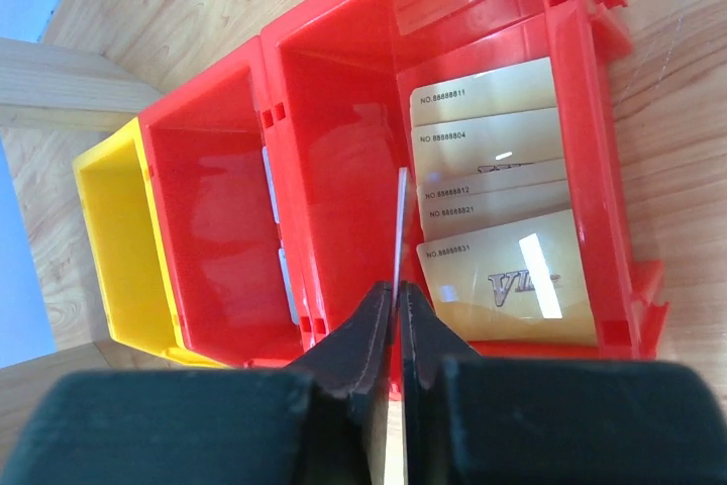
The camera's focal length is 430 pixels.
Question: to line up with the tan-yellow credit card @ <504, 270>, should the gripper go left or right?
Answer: right

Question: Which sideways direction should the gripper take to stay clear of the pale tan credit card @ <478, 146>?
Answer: left

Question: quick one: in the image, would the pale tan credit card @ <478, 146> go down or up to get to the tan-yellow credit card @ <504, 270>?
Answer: down

